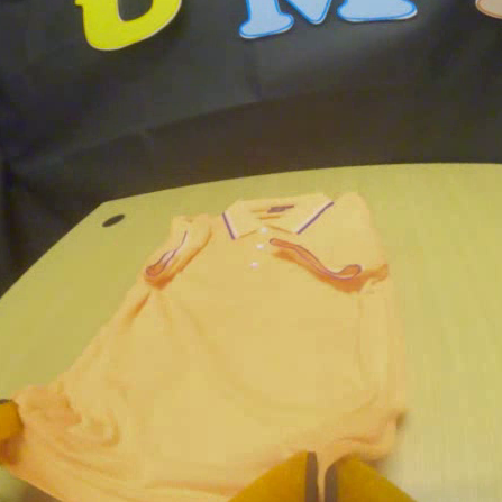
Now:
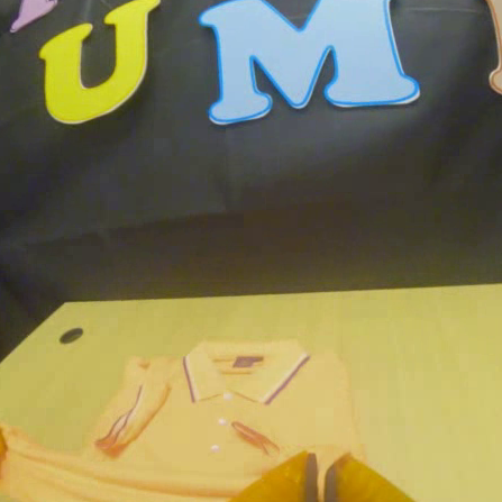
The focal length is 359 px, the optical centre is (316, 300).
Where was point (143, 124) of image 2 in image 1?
[178, 44]
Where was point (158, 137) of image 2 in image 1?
[195, 51]
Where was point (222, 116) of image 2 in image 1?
[251, 32]
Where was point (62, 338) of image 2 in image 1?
[104, 224]
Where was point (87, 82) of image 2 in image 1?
[125, 17]
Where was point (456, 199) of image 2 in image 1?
[455, 93]
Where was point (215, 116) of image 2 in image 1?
[244, 32]
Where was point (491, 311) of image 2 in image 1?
[493, 178]
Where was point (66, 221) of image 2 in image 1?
[107, 129]
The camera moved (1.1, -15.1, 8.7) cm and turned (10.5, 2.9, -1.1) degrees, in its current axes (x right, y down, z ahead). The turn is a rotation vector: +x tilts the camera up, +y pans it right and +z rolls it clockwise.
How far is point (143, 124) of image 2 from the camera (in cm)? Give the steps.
In image 1: (178, 44)
Lens distortion: too large to triangulate
Estimated depth ~ 52.3 cm
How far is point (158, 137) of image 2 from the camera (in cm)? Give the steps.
In image 1: (195, 51)
Lens distortion: too large to triangulate
Estimated depth ~ 53.5 cm
